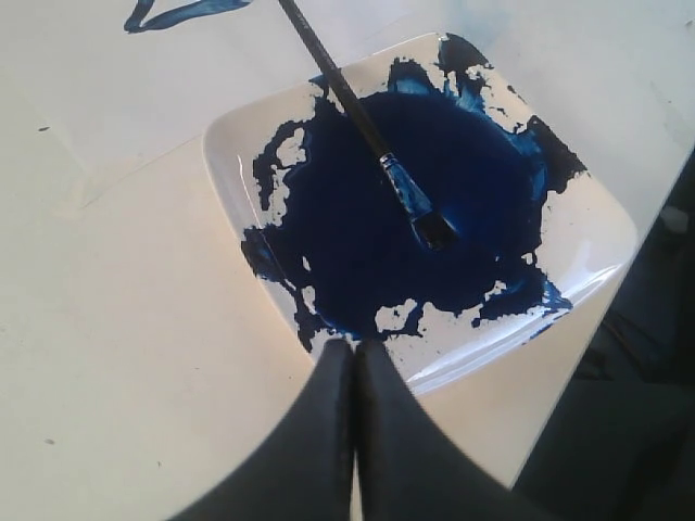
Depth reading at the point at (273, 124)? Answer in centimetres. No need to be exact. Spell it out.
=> thirty-eight centimetres
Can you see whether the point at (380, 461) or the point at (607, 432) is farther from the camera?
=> the point at (607, 432)
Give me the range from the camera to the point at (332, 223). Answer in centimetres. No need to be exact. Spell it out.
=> thirty-six centimetres
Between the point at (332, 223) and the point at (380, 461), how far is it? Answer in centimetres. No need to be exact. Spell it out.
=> twenty-nine centimetres
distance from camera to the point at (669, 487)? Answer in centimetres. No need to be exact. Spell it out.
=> thirty-two centimetres
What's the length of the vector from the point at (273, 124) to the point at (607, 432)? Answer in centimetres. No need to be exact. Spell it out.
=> thirty centimetres
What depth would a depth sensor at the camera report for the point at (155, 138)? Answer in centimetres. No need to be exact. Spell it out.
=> thirty-nine centimetres
